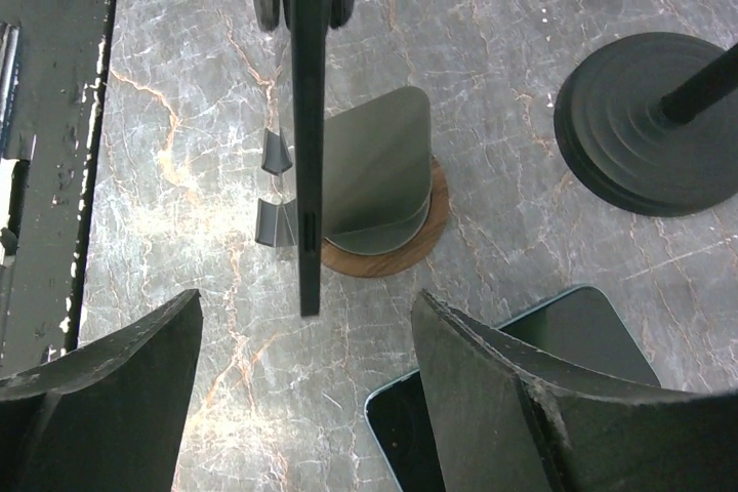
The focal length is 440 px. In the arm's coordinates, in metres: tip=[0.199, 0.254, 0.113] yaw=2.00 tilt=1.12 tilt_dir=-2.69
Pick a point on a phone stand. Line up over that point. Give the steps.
Phone stand: at (384, 181)
Going straight down, the gripper lands at: (308, 301)
Offset right in the picture ≈ 0.033 m
Offset up in the picture ≈ 0.058 m
Picture right, in the arm's axes = (cos(yaw), sin(yaw)) = (cos(2.00), sin(2.00)) = (-0.416, 0.909)
Picture up, in the arm's axes = (-sin(yaw), cos(yaw)) = (-0.909, -0.416)
Move = offset right * picture right + offset up * picture up = 0.033 * (-0.416, 0.909) + 0.058 * (-0.909, -0.416) = (-0.066, 0.006) m
Target = tip + move = (0.199, 0.254) + (-0.066, 0.006) = (0.133, 0.260) m
Length of the move = sqrt((-0.066)^2 + 0.006^2) = 0.066 m
Already lined up (within 0.02 m)? 0.066 >= 0.02, so no
